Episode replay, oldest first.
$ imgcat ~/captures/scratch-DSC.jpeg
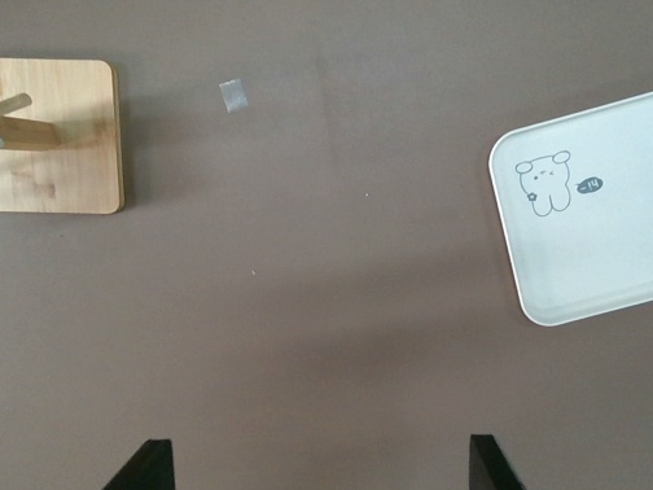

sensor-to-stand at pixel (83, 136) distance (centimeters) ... 55.2
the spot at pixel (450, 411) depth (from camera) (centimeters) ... 57.4
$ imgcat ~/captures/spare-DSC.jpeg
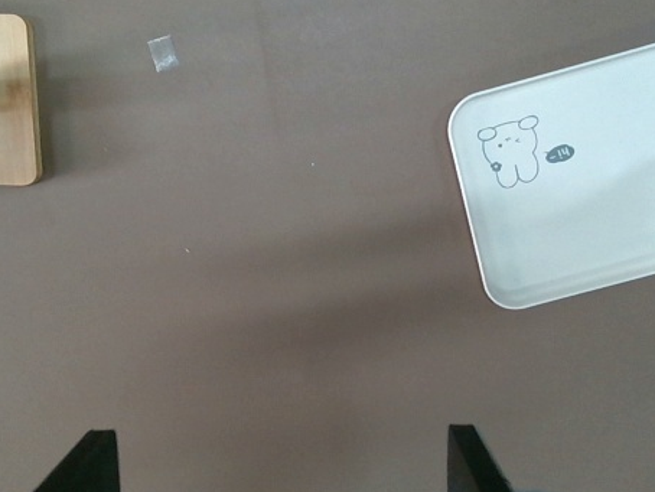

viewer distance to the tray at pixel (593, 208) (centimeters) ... 55.2
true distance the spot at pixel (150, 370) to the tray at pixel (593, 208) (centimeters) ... 48.0
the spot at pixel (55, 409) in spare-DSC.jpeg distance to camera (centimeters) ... 59.8
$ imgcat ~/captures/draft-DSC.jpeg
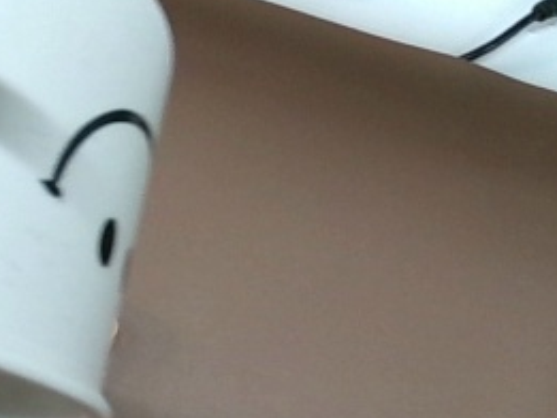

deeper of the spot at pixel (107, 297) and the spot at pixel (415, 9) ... spot at pixel (415, 9)
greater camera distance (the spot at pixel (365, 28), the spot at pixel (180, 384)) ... spot at pixel (365, 28)
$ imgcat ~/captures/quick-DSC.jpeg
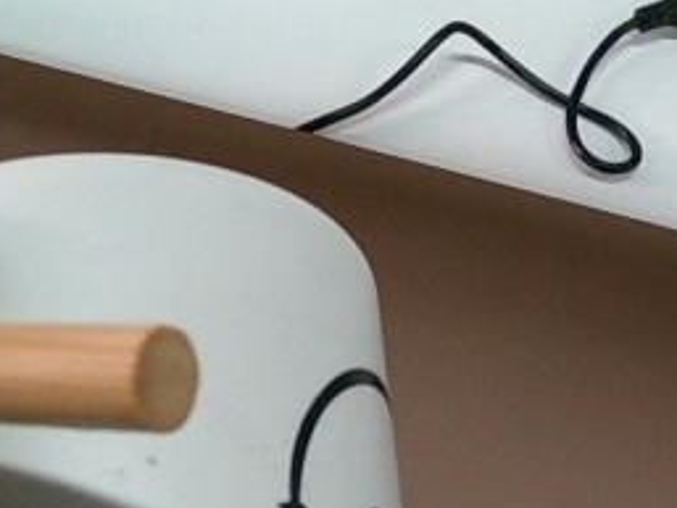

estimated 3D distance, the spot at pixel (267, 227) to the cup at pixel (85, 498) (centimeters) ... 4.6
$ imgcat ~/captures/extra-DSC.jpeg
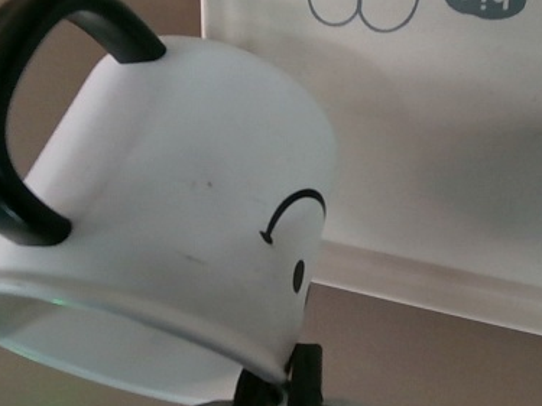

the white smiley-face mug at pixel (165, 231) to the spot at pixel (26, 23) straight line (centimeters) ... 5.4
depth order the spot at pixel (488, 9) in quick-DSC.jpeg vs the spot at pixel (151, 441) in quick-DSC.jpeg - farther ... spot at pixel (488, 9) in quick-DSC.jpeg
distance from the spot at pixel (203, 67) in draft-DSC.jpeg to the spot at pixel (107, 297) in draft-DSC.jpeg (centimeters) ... 35.6
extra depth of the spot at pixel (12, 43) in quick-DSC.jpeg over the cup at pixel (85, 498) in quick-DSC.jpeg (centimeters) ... 46.4
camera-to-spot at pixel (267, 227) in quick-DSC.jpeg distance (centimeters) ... 14.8
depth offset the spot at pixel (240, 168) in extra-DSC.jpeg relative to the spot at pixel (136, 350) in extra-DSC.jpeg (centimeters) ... -4.1
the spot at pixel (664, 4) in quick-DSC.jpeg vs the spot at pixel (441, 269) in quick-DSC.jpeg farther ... spot at pixel (664, 4) in quick-DSC.jpeg
